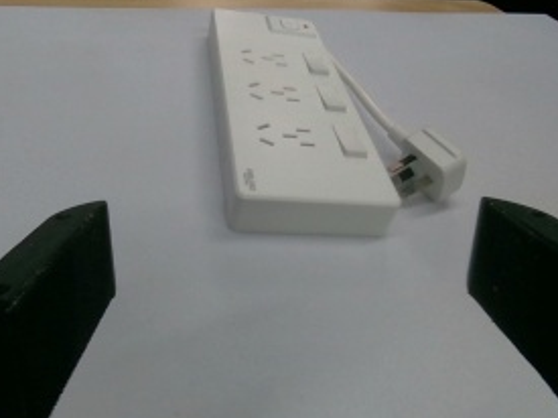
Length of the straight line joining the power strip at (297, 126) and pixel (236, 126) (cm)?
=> 3.6cm
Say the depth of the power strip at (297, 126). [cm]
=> 25.4cm
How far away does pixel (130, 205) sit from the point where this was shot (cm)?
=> 21.8cm
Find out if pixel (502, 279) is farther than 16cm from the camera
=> No
